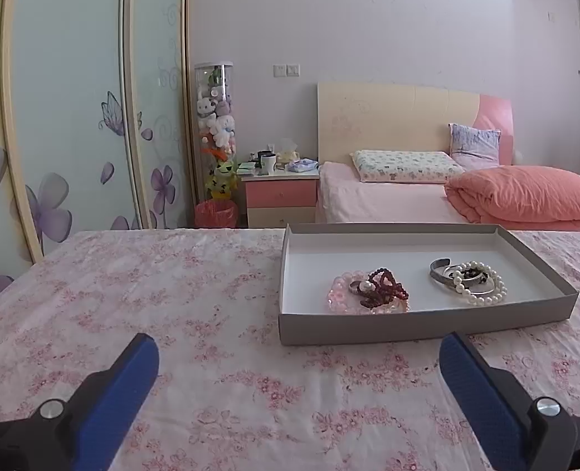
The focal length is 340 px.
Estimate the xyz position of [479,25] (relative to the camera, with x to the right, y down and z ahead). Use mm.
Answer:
(1388, -1574, 1899)

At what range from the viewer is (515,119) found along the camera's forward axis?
2155 mm

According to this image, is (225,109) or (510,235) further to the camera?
(225,109)

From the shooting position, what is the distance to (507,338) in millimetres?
275

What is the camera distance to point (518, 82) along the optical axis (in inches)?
80.23

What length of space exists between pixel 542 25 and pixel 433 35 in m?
1.109

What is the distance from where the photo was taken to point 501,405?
6.5 cm

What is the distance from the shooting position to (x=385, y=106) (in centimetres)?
212.7

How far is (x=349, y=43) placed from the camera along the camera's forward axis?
202.9 centimetres

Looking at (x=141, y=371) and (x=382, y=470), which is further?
(x=382, y=470)

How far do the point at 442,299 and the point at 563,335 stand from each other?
5.88 inches

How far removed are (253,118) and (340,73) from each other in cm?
67.2

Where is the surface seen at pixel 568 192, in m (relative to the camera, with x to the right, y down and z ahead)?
(1.175, -0.191, 1.087)

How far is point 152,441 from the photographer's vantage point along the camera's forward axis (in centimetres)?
19.4

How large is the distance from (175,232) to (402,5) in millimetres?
2305

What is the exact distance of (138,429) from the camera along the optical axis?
0.664 feet

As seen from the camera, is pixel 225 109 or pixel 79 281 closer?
pixel 79 281

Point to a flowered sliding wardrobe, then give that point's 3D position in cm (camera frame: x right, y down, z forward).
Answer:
(22,101), at (-78.6, -39.7, 71.6)

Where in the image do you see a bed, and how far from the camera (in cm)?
(390, 205), 153.9 cm

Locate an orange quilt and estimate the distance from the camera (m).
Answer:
(527, 194), 1.107 m
